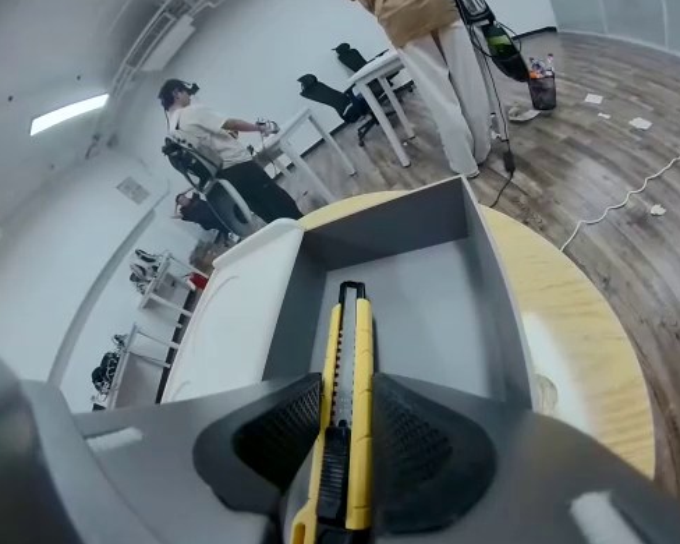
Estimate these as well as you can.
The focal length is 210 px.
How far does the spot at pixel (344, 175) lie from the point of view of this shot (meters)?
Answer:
1.96 meters
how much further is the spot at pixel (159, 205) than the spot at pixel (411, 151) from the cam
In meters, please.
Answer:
1.45 meters
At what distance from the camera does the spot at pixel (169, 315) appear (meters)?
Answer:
2.58 meters
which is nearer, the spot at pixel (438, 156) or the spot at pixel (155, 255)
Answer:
the spot at pixel (438, 156)
